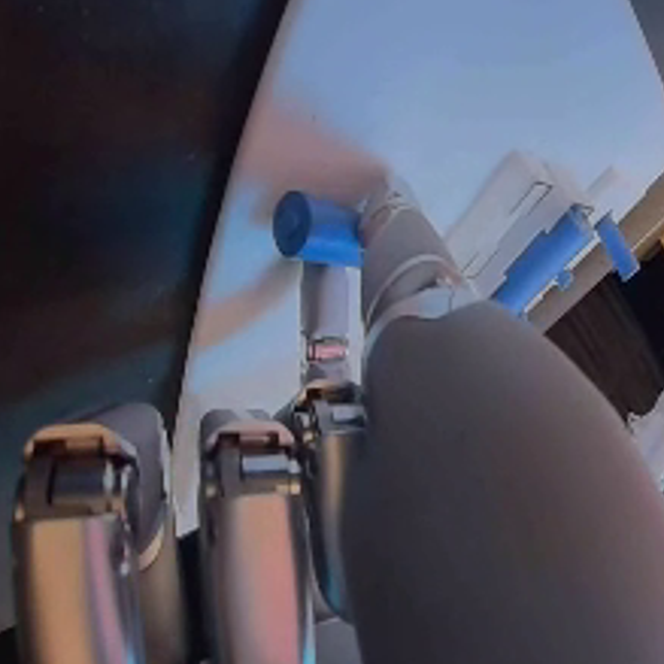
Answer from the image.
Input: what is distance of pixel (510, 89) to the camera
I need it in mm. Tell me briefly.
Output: Pixel (510, 89) has a depth from the camera of 114 millimetres.
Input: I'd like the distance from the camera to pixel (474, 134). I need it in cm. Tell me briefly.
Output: Pixel (474, 134) lies at roughly 12 centimetres from the camera.
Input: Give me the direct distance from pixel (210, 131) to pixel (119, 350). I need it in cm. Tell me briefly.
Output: The direct distance between pixel (210, 131) and pixel (119, 350) works out to 7 centimetres.
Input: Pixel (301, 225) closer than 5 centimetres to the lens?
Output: No
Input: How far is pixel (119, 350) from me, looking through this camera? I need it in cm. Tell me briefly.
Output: The depth of pixel (119, 350) is 12 centimetres.
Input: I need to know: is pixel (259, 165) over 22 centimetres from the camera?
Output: No
